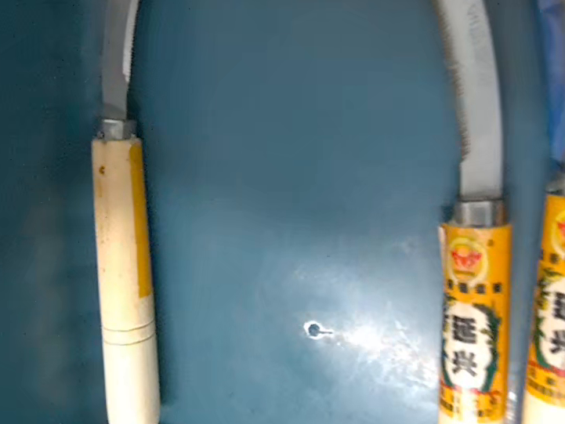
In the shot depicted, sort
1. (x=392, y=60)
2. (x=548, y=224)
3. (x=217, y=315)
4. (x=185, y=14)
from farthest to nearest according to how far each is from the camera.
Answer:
(x=217, y=315) → (x=185, y=14) → (x=392, y=60) → (x=548, y=224)

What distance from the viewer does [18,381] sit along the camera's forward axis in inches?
8.94

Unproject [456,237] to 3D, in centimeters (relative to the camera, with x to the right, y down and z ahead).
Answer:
(5.7, 0.8, 17.1)

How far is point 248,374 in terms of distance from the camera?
236 millimetres

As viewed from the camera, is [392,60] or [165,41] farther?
[165,41]

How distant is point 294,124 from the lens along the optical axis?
205mm

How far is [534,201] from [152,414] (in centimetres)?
18.5

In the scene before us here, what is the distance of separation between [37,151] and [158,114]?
0.051m

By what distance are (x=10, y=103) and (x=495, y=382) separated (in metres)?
0.202

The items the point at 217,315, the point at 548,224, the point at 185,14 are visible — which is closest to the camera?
the point at 548,224

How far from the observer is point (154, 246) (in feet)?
0.803

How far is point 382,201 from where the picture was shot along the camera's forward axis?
19.5 centimetres

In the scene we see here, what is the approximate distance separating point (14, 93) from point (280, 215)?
11.2cm

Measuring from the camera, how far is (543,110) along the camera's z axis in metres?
0.166

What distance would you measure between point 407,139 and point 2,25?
15.5cm

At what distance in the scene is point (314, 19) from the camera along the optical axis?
19.4cm

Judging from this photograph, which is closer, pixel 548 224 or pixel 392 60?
pixel 548 224

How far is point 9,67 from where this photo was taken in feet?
0.682

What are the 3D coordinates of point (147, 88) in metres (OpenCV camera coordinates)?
(-0.057, -0.049, 0.230)

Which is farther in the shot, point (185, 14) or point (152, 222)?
point (152, 222)

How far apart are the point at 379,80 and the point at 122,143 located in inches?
4.26

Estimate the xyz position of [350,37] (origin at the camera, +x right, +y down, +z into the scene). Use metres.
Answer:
(0.025, -0.058, 0.190)

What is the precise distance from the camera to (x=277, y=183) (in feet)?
0.697
